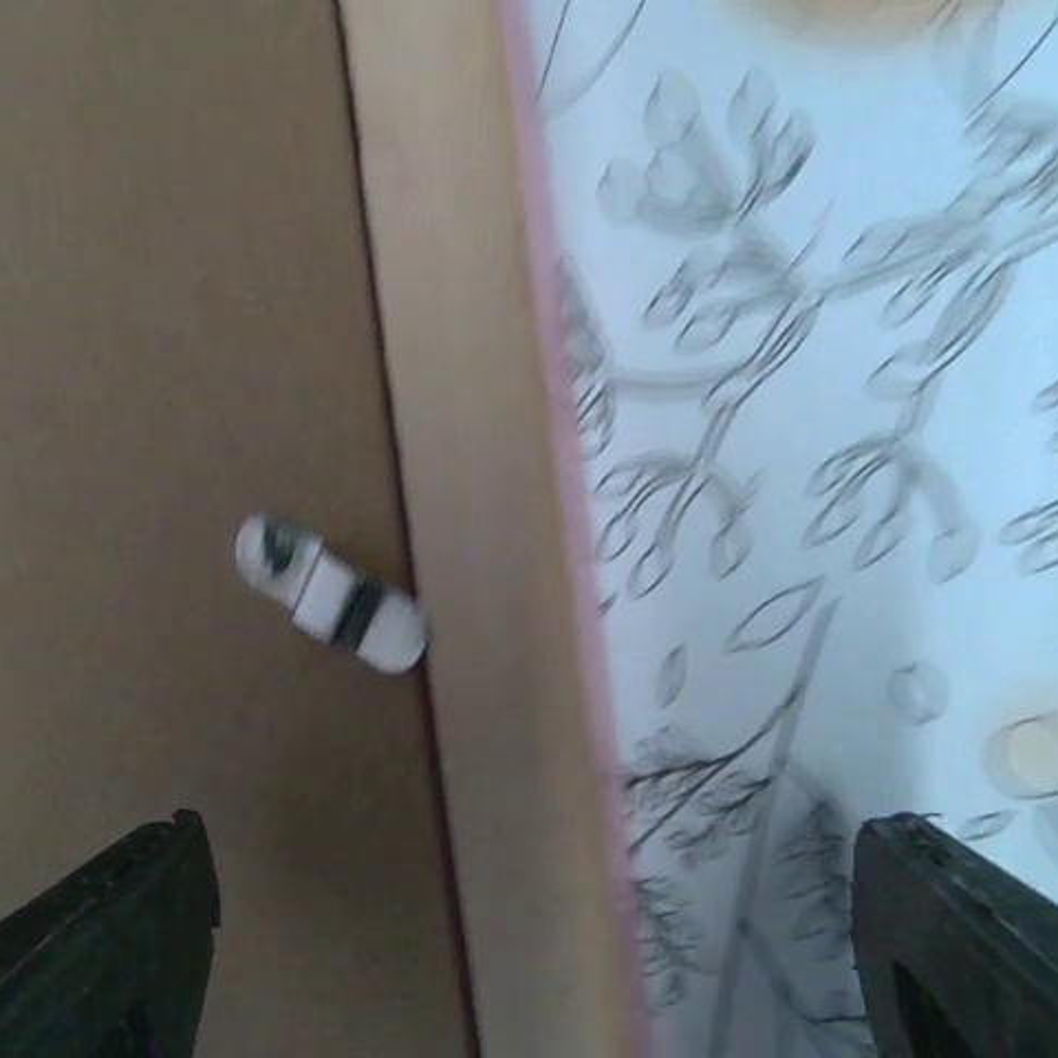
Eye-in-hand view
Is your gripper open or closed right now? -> Your gripper is open, with its two dark fingers spread wide apart.
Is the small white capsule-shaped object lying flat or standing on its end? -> It is lying flat on its side.
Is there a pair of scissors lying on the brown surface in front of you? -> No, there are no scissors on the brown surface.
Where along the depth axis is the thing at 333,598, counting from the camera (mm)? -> 103 millimeters
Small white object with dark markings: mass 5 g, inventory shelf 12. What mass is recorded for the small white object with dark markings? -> Its recorded mass is 5 g.
